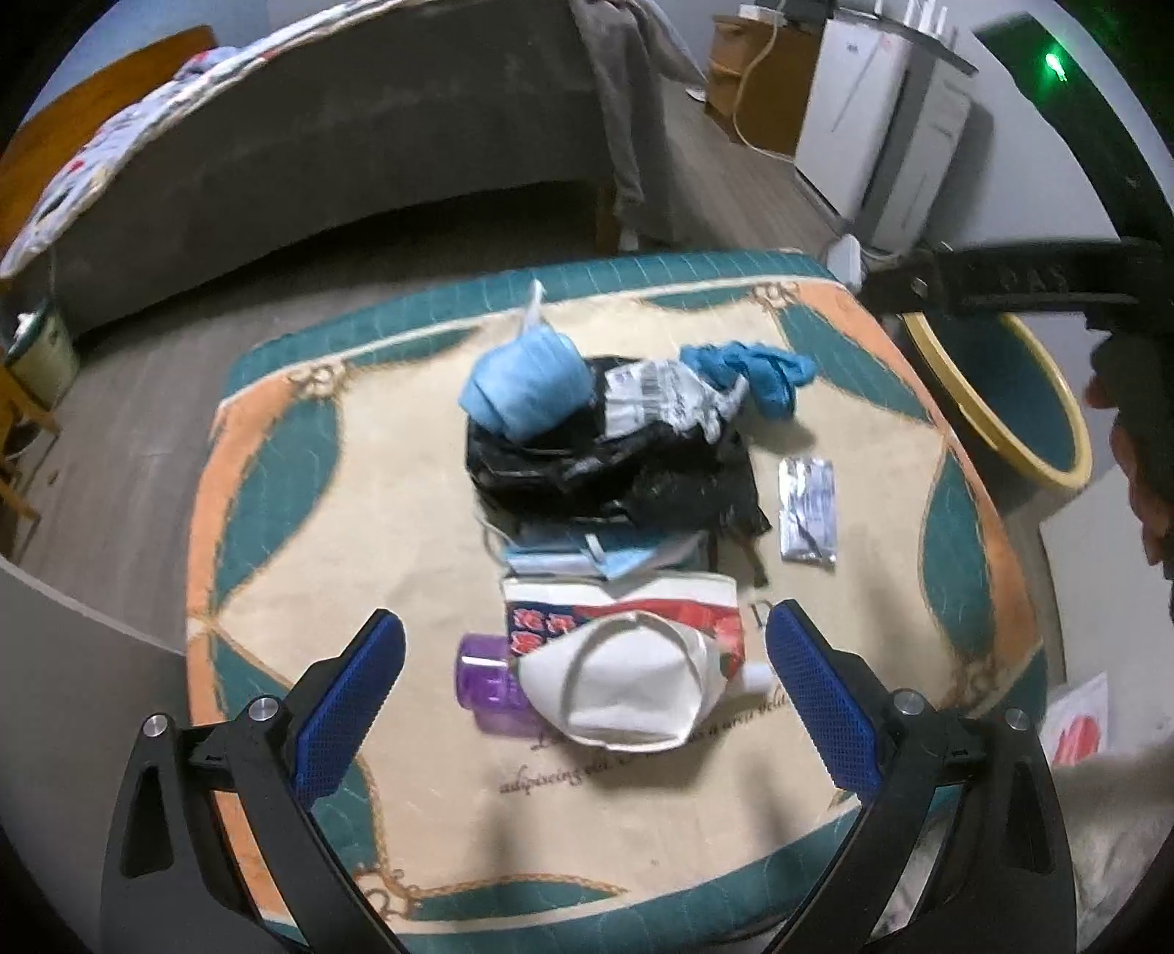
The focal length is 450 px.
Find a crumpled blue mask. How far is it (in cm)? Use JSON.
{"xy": [524, 385], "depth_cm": 18.5}
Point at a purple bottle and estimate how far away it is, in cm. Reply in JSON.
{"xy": [488, 682], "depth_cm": 15.5}
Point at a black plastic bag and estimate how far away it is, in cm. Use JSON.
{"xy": [615, 470], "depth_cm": 17.5}
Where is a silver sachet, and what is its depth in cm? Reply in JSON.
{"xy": [806, 506], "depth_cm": 21.4}
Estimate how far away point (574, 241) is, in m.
0.728
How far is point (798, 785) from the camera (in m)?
0.150
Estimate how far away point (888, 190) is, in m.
0.687
